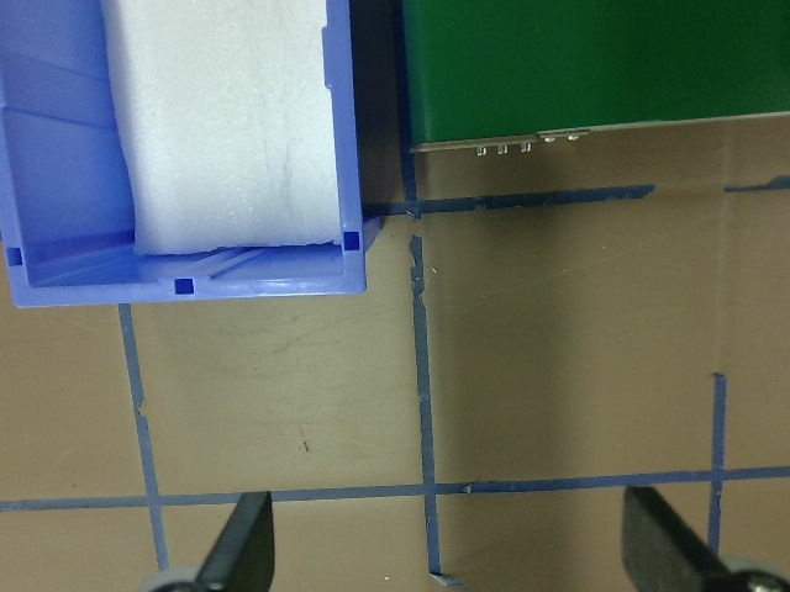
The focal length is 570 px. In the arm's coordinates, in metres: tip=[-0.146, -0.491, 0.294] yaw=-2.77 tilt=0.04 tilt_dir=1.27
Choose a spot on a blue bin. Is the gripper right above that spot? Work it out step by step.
Blue bin: pixel (67, 209)
Going straight down, the gripper lands at: (426, 314)
Error right in the picture ≈ -0.223 m
Error up in the picture ≈ 0.088 m
Picture right, in the arm's axes = (cos(yaw), sin(yaw)) = (cos(-2.77), sin(-2.77)) = (-0.932, -0.363)
Picture up, in the arm's axes = (-sin(yaw), cos(yaw)) = (0.363, -0.932)
Move = error right × picture right + error up × picture up = -0.223 × (-0.932, -0.363) + 0.088 × (0.363, -0.932) = (0.240, -0.001) m
New position = tip + move = (-0.146, -0.491) + (0.240, -0.001) = (0.094, -0.492) m
Distance to move = √(0.240² + (-0.001)²) = 0.240 m
Lined up (within 0.02 m)? 0.240 ≥ 0.02, so no
